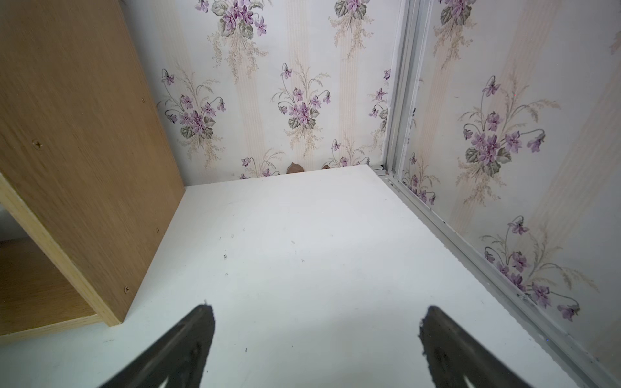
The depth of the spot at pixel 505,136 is 301mm.
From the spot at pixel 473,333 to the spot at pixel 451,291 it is 42mm.
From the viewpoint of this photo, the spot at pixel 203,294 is 246mm away.
